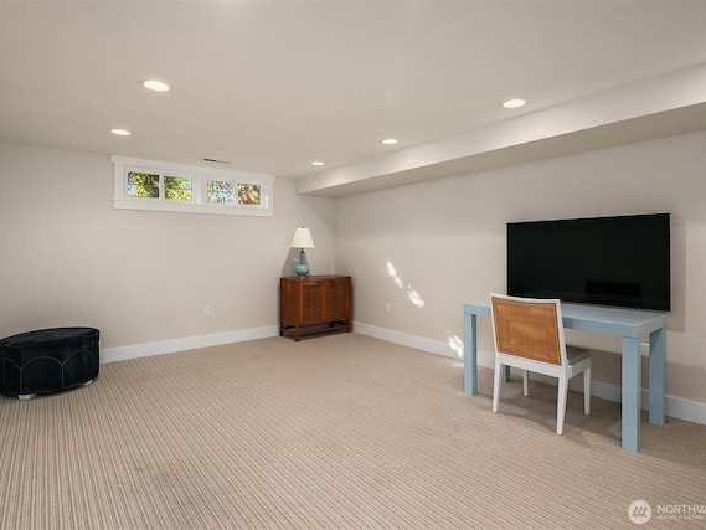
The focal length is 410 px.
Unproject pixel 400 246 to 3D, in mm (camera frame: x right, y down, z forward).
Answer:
(605, -241, 5337)

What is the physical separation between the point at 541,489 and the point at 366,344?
3.29 meters

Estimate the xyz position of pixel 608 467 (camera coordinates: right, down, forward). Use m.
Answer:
(1.45, 1.15, 2.37)

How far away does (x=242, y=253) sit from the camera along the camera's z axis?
5510mm

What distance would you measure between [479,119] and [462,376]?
2347 mm

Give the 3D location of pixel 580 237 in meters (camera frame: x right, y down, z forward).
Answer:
(1.88, -0.23, 3.46)

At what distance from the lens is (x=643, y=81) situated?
2.59m

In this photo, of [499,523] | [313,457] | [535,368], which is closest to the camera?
[499,523]

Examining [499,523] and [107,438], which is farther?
[107,438]

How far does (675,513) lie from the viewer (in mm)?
1968

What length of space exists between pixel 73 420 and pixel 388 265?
148 inches

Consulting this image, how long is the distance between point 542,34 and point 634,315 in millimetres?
2026

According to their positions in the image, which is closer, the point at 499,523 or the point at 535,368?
the point at 499,523

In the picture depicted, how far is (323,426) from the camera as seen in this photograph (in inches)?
115

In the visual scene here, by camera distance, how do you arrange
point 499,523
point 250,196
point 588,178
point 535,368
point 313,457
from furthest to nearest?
point 250,196, point 588,178, point 535,368, point 313,457, point 499,523

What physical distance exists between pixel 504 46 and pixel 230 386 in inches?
132

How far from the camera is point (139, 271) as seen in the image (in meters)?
4.70

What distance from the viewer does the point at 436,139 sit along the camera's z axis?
3.91 meters

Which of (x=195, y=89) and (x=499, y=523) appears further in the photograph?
(x=195, y=89)

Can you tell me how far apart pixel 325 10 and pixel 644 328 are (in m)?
2.58

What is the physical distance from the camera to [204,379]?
3956 mm

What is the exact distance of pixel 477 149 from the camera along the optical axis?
3.59 meters

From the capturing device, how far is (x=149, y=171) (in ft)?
15.6
